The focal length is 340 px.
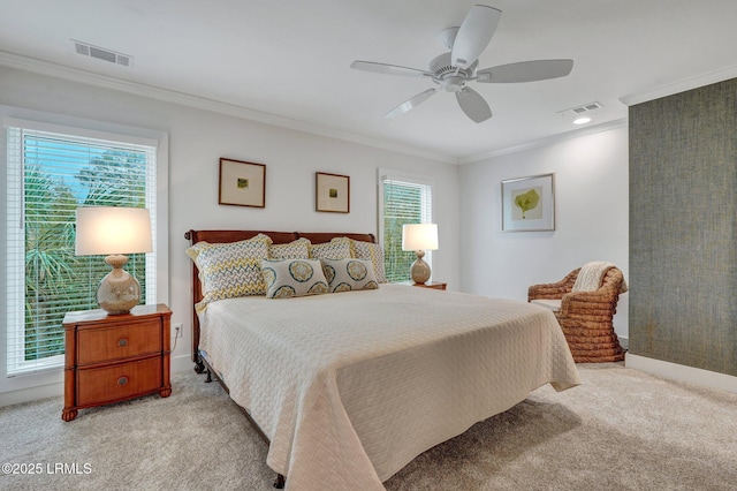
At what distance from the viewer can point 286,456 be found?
51.2 inches

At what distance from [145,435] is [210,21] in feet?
8.10

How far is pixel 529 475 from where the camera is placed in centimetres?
161

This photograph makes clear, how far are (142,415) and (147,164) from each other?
199 centimetres

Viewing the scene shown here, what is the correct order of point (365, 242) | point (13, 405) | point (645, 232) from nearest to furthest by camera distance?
point (13, 405) → point (645, 232) → point (365, 242)

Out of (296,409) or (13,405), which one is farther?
(13,405)

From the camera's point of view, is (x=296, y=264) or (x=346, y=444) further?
(x=296, y=264)

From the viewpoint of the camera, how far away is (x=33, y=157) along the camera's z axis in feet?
8.06

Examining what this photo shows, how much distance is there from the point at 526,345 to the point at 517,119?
263 centimetres

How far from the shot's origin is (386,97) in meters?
3.08

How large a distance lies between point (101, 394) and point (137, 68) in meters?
2.35

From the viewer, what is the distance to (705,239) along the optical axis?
2.66 m

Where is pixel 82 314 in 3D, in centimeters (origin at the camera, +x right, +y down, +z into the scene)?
(-200, 48, 234)

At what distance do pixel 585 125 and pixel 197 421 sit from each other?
466 centimetres

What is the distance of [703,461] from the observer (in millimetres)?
1718

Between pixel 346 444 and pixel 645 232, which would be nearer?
pixel 346 444

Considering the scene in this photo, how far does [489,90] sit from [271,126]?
2186mm

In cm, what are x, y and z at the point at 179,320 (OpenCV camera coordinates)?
(-171, 68, 302)

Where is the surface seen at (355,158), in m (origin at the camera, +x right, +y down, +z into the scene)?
(-0.17, -1.10, 4.23)

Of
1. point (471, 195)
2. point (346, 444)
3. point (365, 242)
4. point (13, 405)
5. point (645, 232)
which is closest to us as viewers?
point (346, 444)

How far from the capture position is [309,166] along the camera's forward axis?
382 cm

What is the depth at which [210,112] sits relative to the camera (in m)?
3.19

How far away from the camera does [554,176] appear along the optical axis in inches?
167
